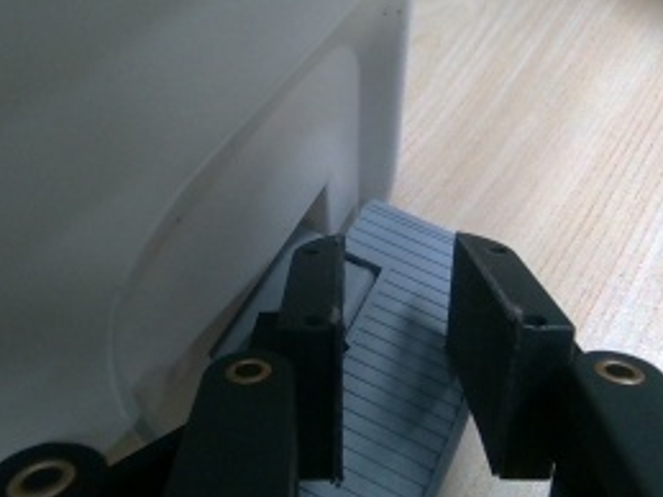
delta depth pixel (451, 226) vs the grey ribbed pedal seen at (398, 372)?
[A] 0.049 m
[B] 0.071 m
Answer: A
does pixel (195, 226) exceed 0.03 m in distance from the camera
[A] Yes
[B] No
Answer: A
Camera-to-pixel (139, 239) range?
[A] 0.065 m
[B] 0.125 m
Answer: A
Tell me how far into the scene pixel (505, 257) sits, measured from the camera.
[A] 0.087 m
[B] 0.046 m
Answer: A
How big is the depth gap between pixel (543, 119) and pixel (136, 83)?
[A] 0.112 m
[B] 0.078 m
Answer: A
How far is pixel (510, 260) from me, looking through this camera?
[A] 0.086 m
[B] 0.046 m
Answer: A
